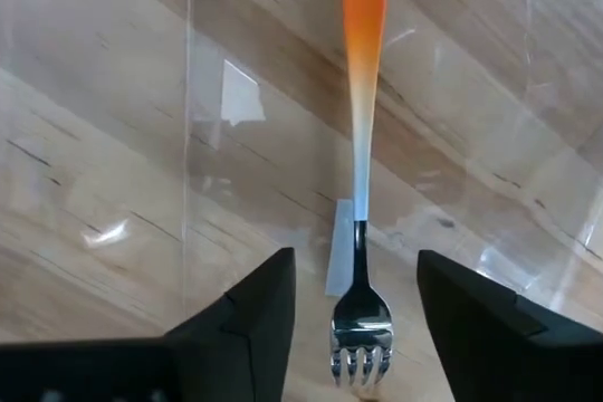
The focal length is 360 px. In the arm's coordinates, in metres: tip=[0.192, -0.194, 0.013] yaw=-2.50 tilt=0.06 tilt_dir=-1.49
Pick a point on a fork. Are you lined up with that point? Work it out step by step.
Fork: at (359, 201)
Where the gripper would land: (362, 243)
Offset right in the picture ≈ -0.001 m
Offset up in the picture ≈ 0.016 m
Picture right, in the arm's axes = (cos(yaw), sin(yaw)) = (cos(-2.50), sin(-2.50)) = (-0.801, -0.598)
Picture up, in the arm's axes = (-sin(yaw), cos(yaw)) = (0.598, -0.801)
Move = offset right × picture right + offset up × picture up = -0.001 × (-0.801, -0.598) + 0.016 × (0.598, -0.801) = (0.010, -0.012) m
Target = tip + move = (0.192, -0.194) + (0.010, -0.012) = (0.202, -0.206) m
Distance to move = √(0.010² + (-0.012)²) = 0.016 m
Lined up (within 0.02 m)? 0.016 < 0.02, so yes
